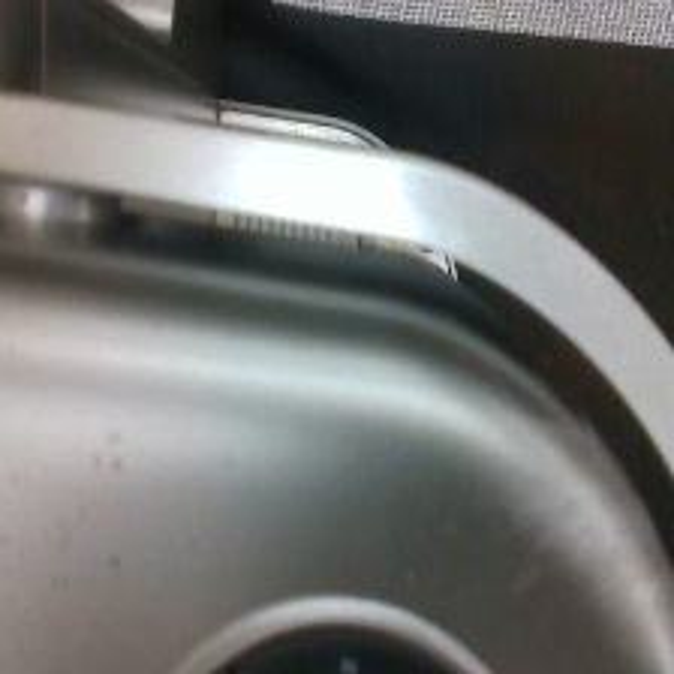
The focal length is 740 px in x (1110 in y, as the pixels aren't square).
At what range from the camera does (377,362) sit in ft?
0.277

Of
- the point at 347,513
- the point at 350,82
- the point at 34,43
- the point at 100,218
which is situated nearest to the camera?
the point at 347,513

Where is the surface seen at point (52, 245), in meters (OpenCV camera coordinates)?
(-0.036, -0.008, 0.092)

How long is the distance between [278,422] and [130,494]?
1.7 cm

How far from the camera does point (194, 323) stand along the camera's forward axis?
0.085 metres

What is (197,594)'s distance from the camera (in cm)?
8.2

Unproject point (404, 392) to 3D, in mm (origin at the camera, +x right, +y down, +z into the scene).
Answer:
(6, 4, 84)

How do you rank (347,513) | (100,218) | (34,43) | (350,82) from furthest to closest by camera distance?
(350,82) → (34,43) → (100,218) → (347,513)

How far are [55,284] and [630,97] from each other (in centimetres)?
36.2

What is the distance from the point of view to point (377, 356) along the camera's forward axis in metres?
0.085

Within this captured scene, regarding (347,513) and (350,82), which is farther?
(350,82)

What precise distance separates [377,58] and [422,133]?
35 mm

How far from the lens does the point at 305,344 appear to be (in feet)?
0.278

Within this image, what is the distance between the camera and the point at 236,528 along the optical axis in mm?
82

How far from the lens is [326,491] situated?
0.082m

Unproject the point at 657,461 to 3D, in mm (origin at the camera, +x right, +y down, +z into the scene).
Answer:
(38, 10, 92)

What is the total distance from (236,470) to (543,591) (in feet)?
0.117

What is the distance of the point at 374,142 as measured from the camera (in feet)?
1.203

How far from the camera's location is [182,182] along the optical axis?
9.5 cm

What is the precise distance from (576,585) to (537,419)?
0.013 metres

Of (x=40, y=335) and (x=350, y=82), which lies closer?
(x=40, y=335)

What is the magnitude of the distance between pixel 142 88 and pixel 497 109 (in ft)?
0.728

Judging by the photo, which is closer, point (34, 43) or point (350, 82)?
point (34, 43)
